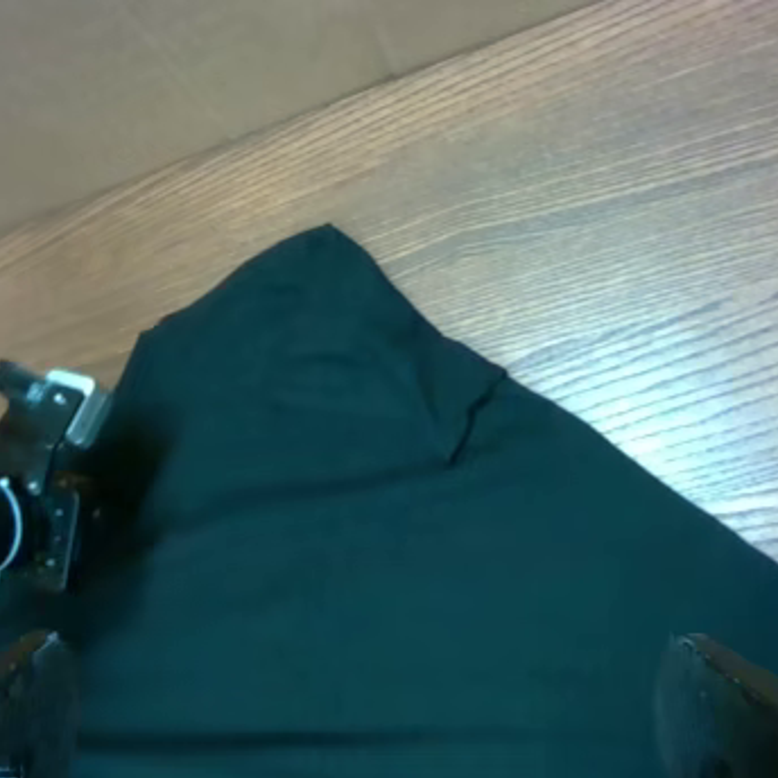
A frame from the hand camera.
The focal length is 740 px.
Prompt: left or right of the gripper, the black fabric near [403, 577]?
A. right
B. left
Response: A

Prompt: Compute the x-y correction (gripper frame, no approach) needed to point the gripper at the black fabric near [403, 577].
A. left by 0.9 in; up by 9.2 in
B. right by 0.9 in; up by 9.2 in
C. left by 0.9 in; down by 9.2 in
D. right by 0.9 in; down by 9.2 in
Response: D

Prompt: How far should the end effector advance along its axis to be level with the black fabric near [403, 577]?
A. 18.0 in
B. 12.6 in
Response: B

